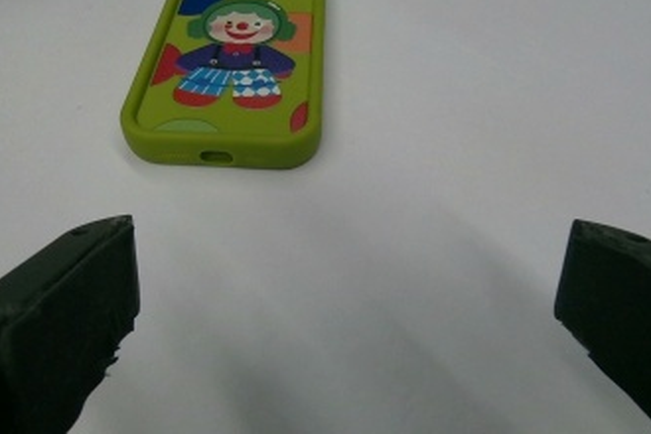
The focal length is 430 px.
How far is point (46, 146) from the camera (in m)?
0.17
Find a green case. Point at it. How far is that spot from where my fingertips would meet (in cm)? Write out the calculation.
Where the fingertips would meet: pixel (338, 222), depth ≈ 11.2 cm
Green case: pixel (221, 109), depth ≈ 16.4 cm
Forward = object depth - fingertip depth = 16.4 - 11.2 = 5.2 cm
Right of the fingertips ≈ -4.0 cm
Down from the fingertips ≈ -4.0 cm
Total distance = √(forward² + right² + down²) = √(5.2² + (-4.0)² + (-4.0)²) = 7.7 cm
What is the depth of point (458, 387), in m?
0.12
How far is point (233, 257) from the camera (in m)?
0.14
